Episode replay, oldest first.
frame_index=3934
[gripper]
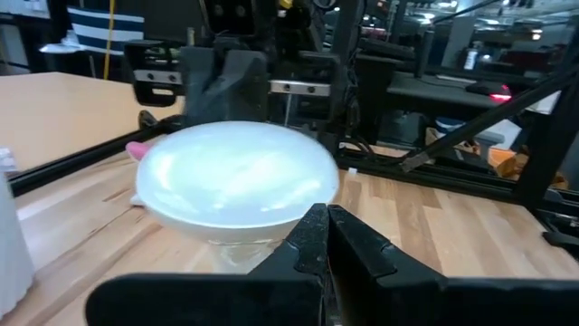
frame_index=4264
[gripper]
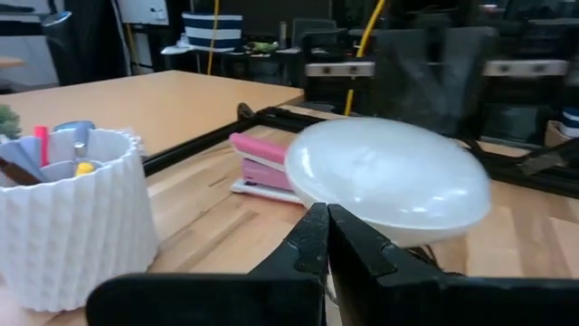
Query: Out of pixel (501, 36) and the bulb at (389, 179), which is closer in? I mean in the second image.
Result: The bulb at (389, 179)
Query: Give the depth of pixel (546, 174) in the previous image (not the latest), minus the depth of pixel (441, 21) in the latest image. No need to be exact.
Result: 28 cm
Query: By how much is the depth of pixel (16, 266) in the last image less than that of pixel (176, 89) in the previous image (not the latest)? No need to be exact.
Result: 6 cm
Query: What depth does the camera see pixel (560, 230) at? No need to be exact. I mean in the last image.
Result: Approximately 35 cm
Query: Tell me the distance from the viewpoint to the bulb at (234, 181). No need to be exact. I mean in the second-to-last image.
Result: Approximately 12 cm
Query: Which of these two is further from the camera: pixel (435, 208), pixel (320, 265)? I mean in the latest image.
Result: Pixel (435, 208)
